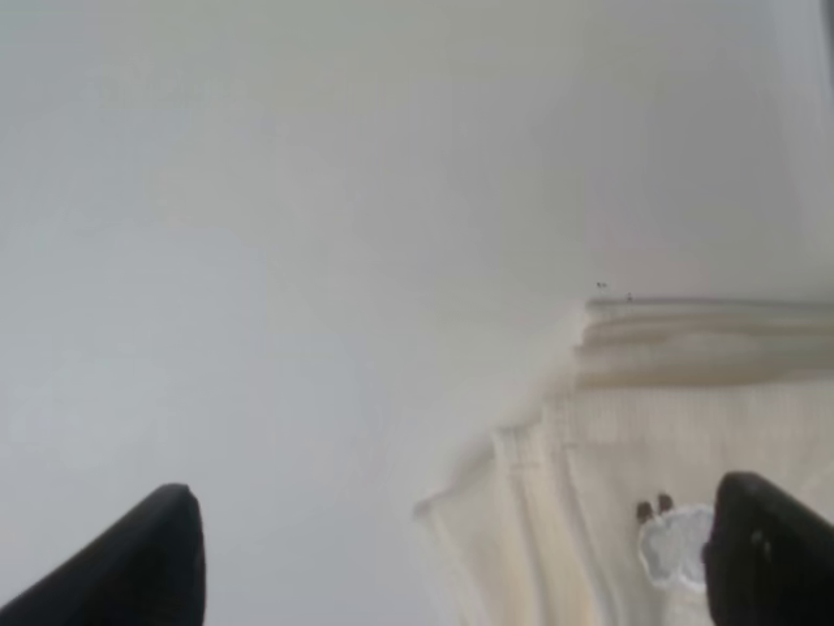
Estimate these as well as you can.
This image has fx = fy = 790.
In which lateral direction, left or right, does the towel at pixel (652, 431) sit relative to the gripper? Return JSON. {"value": "right"}
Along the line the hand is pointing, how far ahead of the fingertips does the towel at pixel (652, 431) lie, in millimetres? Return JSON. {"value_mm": 86}
